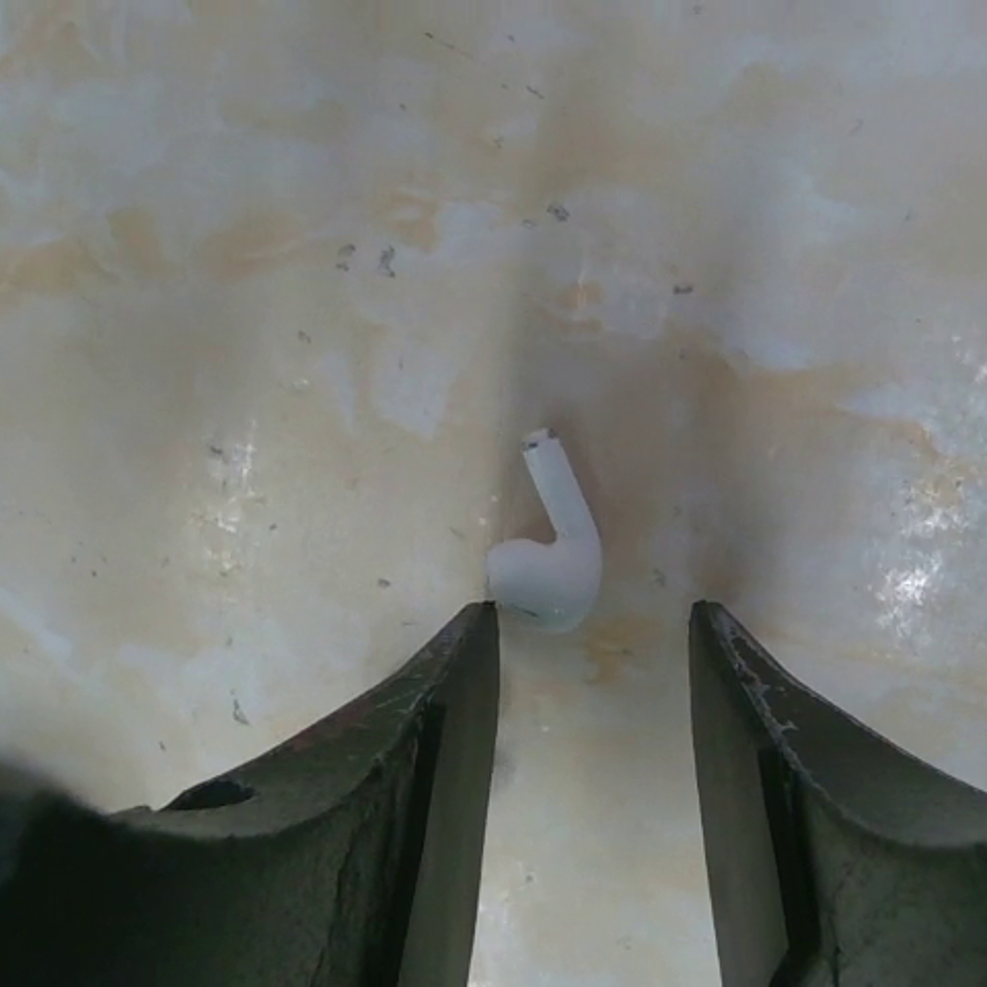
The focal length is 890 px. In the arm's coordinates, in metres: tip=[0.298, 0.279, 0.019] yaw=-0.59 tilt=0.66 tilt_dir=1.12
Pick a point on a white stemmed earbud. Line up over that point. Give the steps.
White stemmed earbud: at (543, 576)
Spot straight below the gripper: (598, 614)
Offset right in the picture: about -0.009 m
Offset up in the picture: about 0.006 m
Picture right, in the arm's axes = (cos(yaw), sin(yaw)) = (cos(-0.59), sin(-0.59)) = (0.831, -0.556)
Picture up, in the arm's axes = (-sin(yaw), cos(yaw)) = (0.556, 0.831)
Move = offset right * picture right + offset up * picture up = -0.009 * (0.831, -0.556) + 0.006 * (0.556, 0.831) = (-0.004, 0.010) m
Target = tip + move = (0.298, 0.279) + (-0.004, 0.010) = (0.294, 0.289) m
Distance to move = sqrt((-0.004)^2 + 0.010^2) = 0.011 m
Lined up before the move (within 0.02 m)? 0.011 < 0.02, so yes
